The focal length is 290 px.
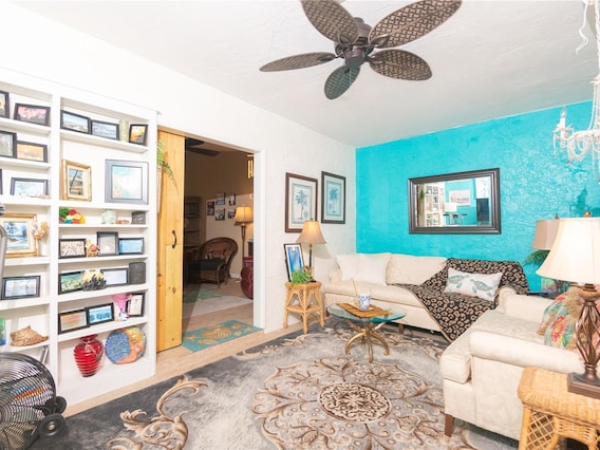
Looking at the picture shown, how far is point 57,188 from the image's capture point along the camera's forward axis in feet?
6.64

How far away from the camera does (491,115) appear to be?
12.2ft

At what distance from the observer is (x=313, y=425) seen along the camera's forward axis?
1827 mm

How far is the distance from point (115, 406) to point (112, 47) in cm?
274

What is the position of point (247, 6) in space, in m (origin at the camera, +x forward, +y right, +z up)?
(1.88, -0.34, 1.42)

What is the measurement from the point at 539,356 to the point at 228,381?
2089 millimetres

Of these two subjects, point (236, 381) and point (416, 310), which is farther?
point (416, 310)

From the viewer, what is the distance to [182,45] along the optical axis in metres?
2.32

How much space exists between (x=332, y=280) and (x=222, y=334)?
172 cm

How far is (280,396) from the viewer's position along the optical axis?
2132 mm

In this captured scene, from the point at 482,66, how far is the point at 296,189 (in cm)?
238

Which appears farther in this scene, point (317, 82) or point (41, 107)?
point (317, 82)

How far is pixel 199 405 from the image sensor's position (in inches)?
80.3

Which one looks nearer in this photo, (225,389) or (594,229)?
(594,229)

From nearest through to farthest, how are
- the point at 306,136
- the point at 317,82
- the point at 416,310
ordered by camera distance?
the point at 317,82 → the point at 416,310 → the point at 306,136

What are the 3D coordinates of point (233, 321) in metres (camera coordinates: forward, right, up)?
(3.81, -0.87, -1.27)

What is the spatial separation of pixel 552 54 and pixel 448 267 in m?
2.46

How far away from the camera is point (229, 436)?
1.74m

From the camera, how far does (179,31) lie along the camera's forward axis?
7.03 feet

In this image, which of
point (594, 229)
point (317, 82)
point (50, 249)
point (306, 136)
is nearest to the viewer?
point (594, 229)

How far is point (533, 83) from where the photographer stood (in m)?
2.89

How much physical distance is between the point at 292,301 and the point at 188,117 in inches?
100

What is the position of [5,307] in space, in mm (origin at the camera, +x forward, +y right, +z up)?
(1838, -1875, -528)
